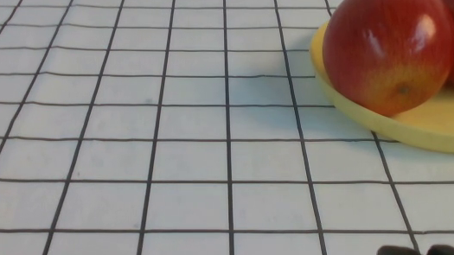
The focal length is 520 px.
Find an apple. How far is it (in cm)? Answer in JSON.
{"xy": [388, 46], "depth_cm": 30.5}
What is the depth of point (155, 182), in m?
0.31
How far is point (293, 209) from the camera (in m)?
0.29
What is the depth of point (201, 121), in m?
0.36
